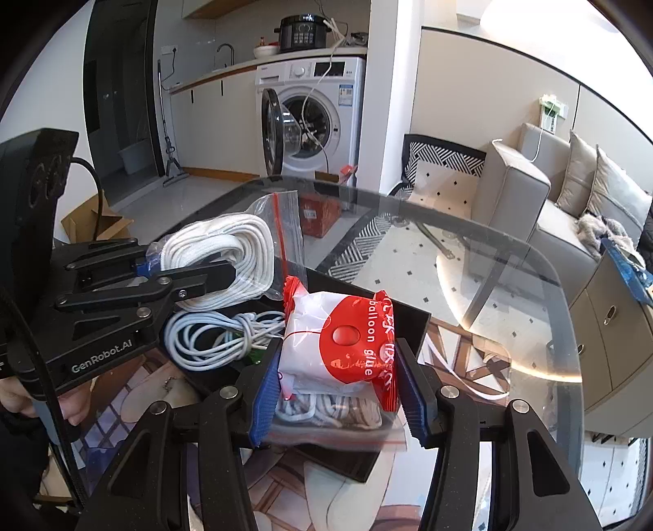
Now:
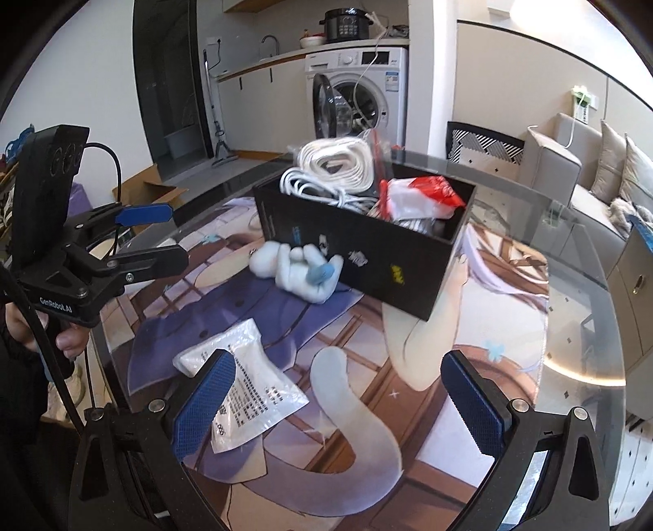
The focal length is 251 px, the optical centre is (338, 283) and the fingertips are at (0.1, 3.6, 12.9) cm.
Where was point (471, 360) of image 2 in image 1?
[398, 519]
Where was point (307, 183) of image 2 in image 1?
[203, 325]
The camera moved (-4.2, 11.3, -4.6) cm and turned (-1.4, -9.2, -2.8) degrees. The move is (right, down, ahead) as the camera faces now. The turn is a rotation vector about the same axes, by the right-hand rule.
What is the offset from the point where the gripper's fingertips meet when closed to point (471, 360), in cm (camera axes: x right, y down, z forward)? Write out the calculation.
In image 1: (398, 519)
Lens distortion: too large to triangulate
Depth ≈ 15.6 cm
Right of the camera ≈ 9.5 cm
Down from the camera ≈ 5.5 cm
From the fingertips = (right, down, depth) − fingertips = (9.5, 5.5, 15.6) − (0.1, 3.6, 12.9) = (9.4, 1.9, 2.7) cm
Is that point where the fingertips would close? no
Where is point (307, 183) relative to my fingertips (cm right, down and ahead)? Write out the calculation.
In image 1: (203, 325)
Lens distortion: too large to triangulate
Depth ≈ 21.1 cm
Right of the camera ≈ -2.7 cm
Down from the camera ≈ -8.9 cm
From the fingertips = (right, down, depth) − fingertips = (-2.7, -8.9, 21.1) − (0.1, 3.6, 12.9) = (-2.8, -12.5, 8.2) cm
Is that point where the fingertips would close? no
